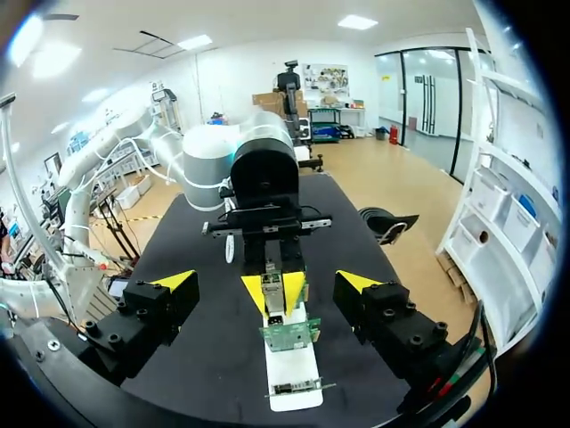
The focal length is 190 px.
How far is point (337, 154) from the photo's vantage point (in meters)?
2.923

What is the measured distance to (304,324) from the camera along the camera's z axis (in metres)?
0.167

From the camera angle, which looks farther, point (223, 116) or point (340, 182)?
point (223, 116)

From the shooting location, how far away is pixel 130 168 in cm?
378.0

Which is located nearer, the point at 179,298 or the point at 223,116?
the point at 179,298

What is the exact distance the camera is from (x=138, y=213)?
223.6 centimetres

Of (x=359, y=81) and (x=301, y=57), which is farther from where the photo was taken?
(x=359, y=81)

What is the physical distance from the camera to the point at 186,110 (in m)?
3.088

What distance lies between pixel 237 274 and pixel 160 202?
2524 millimetres

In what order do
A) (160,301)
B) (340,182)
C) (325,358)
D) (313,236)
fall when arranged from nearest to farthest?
1. (160,301)
2. (325,358)
3. (313,236)
4. (340,182)

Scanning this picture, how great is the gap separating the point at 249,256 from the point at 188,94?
154.06 inches

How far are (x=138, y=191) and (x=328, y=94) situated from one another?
4075 millimetres

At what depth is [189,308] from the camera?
8.6 centimetres

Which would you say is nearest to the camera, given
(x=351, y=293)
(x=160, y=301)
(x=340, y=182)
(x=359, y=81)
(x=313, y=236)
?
(x=160, y=301)

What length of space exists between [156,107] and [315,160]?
3.197m

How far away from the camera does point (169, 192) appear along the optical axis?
2632 millimetres

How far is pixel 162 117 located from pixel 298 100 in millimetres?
2580

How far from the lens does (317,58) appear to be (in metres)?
2.788

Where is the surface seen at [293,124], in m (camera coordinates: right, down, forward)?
(0.254, -1.043, 2.179)

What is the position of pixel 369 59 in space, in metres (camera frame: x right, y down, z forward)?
(2.129, -3.296, 2.767)

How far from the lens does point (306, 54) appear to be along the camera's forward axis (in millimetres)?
2735

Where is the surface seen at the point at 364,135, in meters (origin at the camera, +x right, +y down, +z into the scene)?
(2.092, -1.666, 3.707)

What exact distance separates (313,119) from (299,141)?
1474 mm
